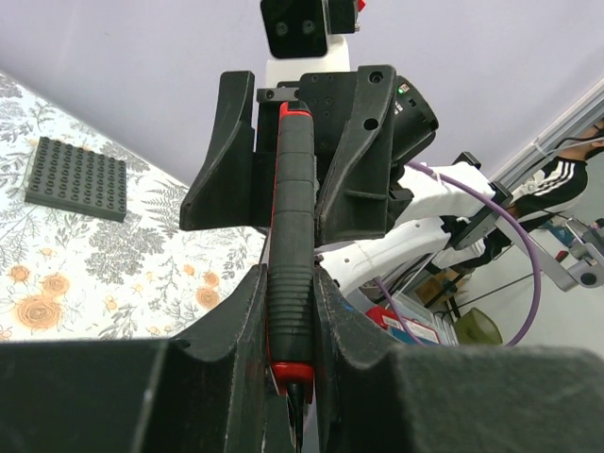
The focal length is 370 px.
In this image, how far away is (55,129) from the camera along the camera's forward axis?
622 millimetres

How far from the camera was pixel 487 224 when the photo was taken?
1.734 ft

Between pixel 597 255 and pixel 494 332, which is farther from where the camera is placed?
pixel 494 332

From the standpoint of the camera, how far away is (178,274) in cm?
56.7

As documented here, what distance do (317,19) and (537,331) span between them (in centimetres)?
267.2

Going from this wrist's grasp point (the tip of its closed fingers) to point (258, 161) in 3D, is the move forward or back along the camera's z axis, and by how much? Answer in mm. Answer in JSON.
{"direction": "forward", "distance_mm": 96}

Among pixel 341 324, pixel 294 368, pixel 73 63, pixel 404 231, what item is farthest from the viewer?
pixel 73 63

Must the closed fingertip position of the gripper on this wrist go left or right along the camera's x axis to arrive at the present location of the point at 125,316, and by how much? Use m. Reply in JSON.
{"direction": "left", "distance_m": 0.213}

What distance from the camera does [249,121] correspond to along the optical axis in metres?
0.23

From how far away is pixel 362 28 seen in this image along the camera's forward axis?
0.61 meters

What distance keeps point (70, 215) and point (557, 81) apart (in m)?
0.81

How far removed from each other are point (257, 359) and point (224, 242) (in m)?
0.62

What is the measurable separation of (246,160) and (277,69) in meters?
0.08

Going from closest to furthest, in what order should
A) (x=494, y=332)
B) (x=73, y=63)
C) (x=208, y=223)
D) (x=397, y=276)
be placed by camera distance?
(x=208, y=223) → (x=73, y=63) → (x=397, y=276) → (x=494, y=332)

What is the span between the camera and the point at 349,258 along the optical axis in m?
0.53

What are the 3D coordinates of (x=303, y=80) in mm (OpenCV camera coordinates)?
(6, -96, 238)

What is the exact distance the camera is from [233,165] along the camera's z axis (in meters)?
0.21

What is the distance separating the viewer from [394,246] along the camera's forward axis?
528mm

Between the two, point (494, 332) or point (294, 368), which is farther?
point (494, 332)

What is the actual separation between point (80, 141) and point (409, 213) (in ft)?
1.86

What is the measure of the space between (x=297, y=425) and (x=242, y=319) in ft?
0.14

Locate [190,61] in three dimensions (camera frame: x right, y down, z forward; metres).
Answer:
(-0.186, -0.299, 0.654)

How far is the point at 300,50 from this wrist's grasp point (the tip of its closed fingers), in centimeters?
17.0

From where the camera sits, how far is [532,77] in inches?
24.92

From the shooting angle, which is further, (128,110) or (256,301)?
(128,110)

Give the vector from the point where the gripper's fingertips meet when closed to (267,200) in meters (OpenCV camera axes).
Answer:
(-0.016, -0.037, 0.095)

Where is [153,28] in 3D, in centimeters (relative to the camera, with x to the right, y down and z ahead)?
(-24.3, -34.6, 63.0)
